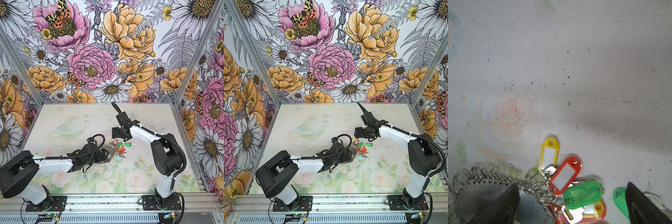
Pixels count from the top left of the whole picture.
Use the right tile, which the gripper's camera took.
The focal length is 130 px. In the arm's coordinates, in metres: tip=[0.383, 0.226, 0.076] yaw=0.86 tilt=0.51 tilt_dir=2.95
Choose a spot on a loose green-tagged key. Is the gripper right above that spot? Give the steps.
Loose green-tagged key: at (619, 200)
Spot straight below the gripper: (584, 159)
Gap right in the image ≈ 0.042 m
Gap up in the image ≈ -0.042 m
Image right, in the arm's axes = (cos(yaw), sin(yaw)) = (cos(0.86), sin(0.86)) = (0.652, 0.758)
Image up, in the arm's axes = (-sin(yaw), cos(yaw)) = (-0.758, 0.652)
Move = gap right · image right + gap up · image up = 0.042 · (0.652, 0.758) + (-0.042) · (-0.758, 0.652) = (0.059, 0.004) m
Target = tip + move = (0.383, 0.226) + (0.059, 0.004) = (0.442, 0.230) m
Length of the move = √(0.059² + 0.004²) = 0.059 m
Lined up (within 0.02 m)? 0.059 ≥ 0.02, so no
